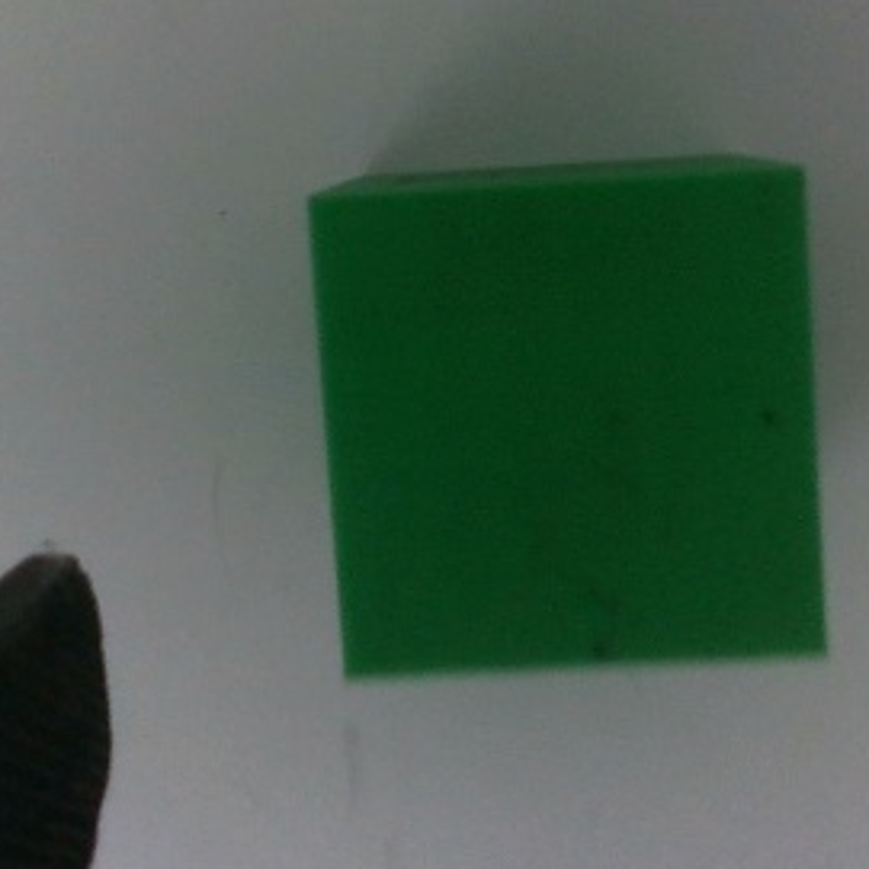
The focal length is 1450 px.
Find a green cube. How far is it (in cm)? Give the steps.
Position in the image: (569, 421)
Edges: (325, 429), (812, 405)
Size in pixels = √((812 - 325)² + (429 - 405)²) = 488 px
True size ≈ 5.0 cm
Distance from the camera = focal length · true size / size in pixels = 1450 · 5.0 / 488 = 14.9 cm
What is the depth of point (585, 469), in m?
0.15
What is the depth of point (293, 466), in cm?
19.7
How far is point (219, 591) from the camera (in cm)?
19.9
